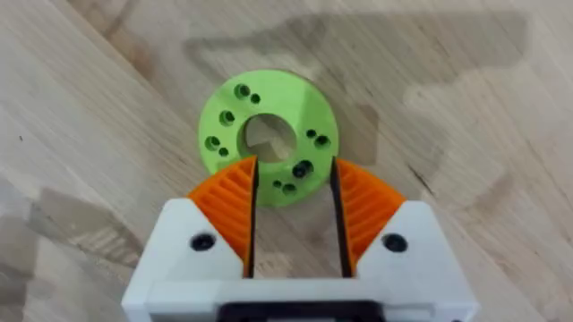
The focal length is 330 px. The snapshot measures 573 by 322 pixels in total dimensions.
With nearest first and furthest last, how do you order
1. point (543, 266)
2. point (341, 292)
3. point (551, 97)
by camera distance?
point (341, 292)
point (551, 97)
point (543, 266)

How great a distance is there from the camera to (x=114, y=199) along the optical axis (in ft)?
0.803

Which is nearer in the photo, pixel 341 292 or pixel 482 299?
pixel 341 292

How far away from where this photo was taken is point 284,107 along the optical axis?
197 mm

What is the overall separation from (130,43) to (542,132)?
272 millimetres

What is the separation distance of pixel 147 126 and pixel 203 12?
0.085 m

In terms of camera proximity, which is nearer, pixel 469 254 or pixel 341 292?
pixel 341 292

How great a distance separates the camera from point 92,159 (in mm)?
236

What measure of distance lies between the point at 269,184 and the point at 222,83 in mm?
73

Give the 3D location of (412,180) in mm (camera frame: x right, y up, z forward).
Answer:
(84, -16, 226)

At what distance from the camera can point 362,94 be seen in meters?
0.211

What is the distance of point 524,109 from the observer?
0.207m

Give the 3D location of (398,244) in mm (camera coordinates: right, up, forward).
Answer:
(39, -31, 116)

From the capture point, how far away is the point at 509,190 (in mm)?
223

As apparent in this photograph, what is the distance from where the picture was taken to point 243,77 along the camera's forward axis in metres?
0.193

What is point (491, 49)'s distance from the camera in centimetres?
19.8

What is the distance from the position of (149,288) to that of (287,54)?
0.156m
